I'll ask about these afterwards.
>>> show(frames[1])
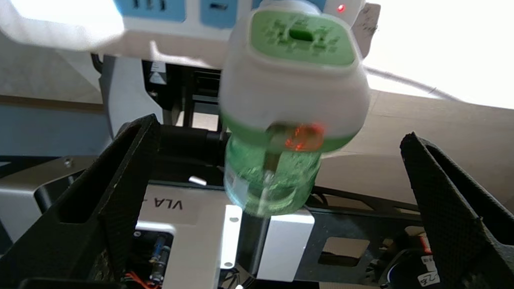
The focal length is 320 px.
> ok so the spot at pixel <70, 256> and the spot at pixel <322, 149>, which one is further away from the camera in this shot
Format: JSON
{"estimate": "spot at pixel <322, 149>"}
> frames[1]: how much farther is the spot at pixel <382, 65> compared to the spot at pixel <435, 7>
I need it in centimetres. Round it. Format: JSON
{"estimate_cm": 3}
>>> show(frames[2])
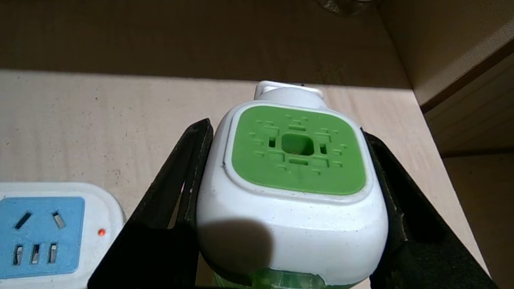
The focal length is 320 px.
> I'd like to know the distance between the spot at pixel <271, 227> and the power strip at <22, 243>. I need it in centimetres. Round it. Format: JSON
{"estimate_cm": 13}
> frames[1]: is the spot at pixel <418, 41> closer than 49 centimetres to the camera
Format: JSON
{"estimate": true}
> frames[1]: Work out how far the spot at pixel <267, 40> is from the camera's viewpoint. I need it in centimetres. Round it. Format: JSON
{"estimate_cm": 11}
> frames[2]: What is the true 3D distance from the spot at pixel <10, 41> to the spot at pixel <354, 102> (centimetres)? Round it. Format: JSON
{"estimate_cm": 26}
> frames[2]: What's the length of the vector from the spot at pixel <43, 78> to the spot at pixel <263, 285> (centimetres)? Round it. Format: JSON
{"estimate_cm": 21}
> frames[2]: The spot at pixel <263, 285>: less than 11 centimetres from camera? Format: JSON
{"estimate": true}
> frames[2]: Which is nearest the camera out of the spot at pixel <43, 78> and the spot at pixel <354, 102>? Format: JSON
{"estimate": "spot at pixel <43, 78>"}
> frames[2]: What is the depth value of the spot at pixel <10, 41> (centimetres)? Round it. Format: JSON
{"estimate_cm": 21}
